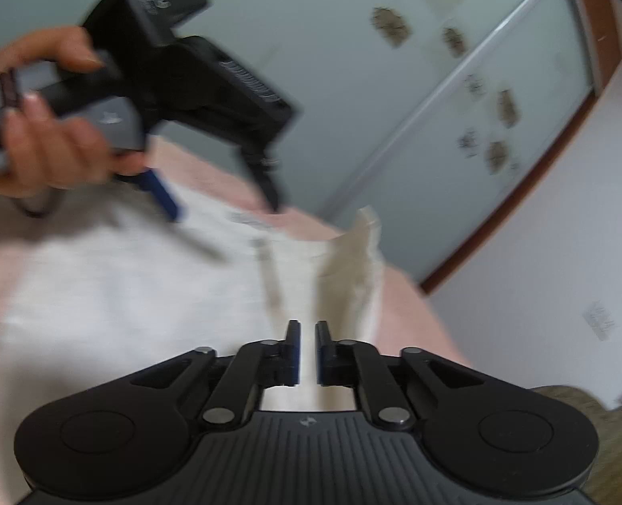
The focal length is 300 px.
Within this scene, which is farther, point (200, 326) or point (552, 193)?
point (552, 193)

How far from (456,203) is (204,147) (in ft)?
3.652

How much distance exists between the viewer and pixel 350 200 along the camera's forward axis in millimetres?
1112

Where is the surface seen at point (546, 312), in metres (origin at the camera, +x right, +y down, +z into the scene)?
(1.071, 0.259, 1.029)

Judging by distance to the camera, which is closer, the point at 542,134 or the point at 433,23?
the point at 433,23

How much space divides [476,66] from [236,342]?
48.03 inches

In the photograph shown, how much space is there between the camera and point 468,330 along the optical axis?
1312mm

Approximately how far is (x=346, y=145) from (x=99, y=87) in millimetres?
918

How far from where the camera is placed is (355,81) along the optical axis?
813 millimetres

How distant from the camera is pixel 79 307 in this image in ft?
0.438

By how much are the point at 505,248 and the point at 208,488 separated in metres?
1.653

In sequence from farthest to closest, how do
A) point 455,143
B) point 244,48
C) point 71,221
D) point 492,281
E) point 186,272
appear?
point 492,281
point 455,143
point 244,48
point 186,272
point 71,221

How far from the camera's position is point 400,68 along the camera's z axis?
2.658 feet

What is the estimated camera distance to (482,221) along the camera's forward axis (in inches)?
56.29

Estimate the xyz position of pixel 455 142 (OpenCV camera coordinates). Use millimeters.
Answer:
(586, -452, 1062)

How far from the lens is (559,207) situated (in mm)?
1136

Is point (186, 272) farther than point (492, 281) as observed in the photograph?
No

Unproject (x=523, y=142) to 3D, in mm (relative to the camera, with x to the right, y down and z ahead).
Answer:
(1056, -561, 1141)

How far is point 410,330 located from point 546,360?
103.5 centimetres

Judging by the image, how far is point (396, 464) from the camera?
4.3 centimetres

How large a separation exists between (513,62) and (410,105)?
1.916 feet

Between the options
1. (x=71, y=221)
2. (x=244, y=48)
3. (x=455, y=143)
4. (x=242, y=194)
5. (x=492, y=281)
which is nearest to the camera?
(x=71, y=221)

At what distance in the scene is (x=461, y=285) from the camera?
1.450 meters
